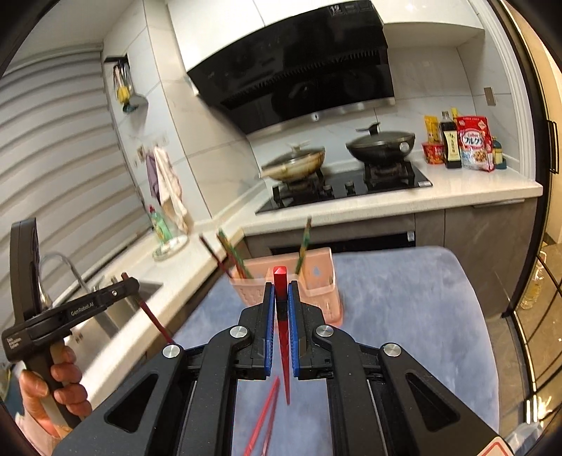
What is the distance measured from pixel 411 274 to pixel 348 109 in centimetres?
91.8

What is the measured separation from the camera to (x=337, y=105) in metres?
0.955

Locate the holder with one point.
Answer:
(316, 284)

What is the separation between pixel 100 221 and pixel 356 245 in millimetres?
1196

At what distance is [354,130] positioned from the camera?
1.063 m

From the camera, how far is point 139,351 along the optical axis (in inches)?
16.29

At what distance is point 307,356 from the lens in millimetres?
66

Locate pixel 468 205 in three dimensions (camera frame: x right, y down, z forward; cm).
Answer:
(64.1, -10.5, 53.9)

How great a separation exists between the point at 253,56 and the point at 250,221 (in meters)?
0.742

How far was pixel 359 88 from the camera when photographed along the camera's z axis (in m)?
0.837

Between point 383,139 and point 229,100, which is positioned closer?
point 383,139

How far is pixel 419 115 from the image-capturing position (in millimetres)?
880

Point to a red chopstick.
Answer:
(282,344)

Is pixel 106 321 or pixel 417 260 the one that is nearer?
pixel 417 260

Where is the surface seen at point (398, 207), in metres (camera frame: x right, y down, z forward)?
(0.381, -0.094, 0.638)

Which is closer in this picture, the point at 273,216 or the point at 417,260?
the point at 417,260

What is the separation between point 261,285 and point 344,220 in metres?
0.466

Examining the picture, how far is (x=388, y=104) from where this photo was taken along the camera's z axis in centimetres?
87.8

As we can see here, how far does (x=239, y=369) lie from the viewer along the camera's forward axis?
0.203 ft
